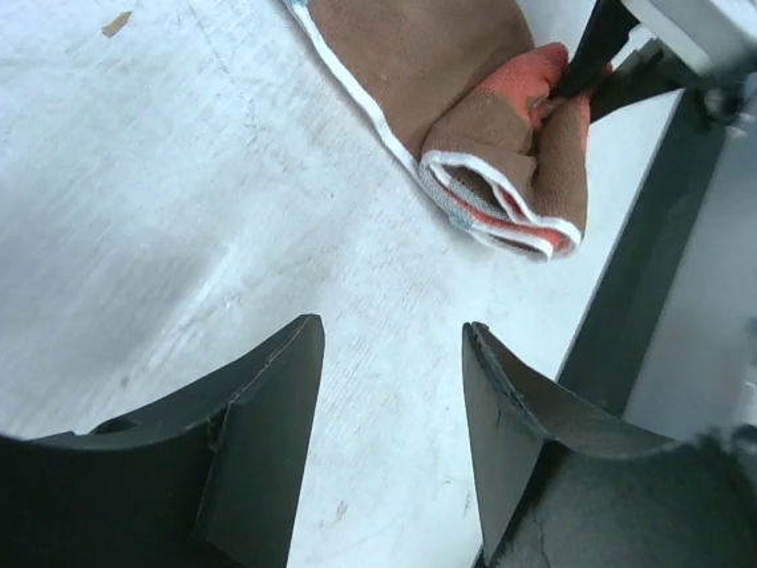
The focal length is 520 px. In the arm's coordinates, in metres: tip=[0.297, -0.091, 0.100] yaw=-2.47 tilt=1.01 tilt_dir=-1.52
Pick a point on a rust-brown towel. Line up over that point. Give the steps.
Rust-brown towel: at (417, 27)
Where the gripper would land: (249, 290)
Offset right in the picture ≈ 0.095 m
Offset up in the picture ≈ 0.125 m
Picture right, in the arm's axes = (cos(yaw), sin(yaw)) = (cos(-2.47), sin(-2.47)) = (-0.783, -0.622)
Picture up, in the arm's axes = (-sin(yaw), cos(yaw)) = (0.622, -0.783)
Move = offset right × picture right + offset up × picture up = 0.095 × (-0.783, -0.622) + 0.125 × (0.622, -0.783) = (0.003, -0.157) m
New position = tip + move = (0.297, -0.091) + (0.003, -0.157) = (0.300, -0.248) m
Length of the move = √(0.003² + (-0.157)²) = 0.157 m
Lined up to begin with (within 0.02 m)? 0.157 ≥ 0.02, so no
